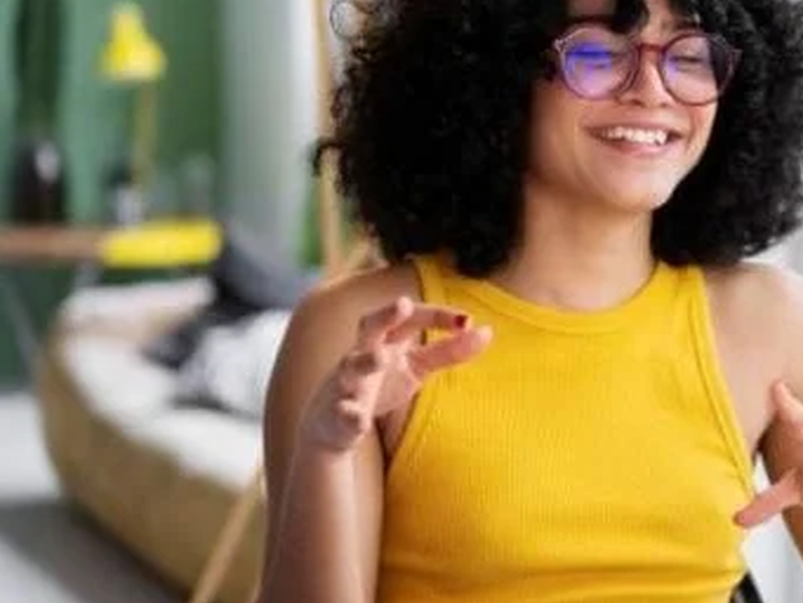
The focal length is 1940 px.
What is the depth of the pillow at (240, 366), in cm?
410.9
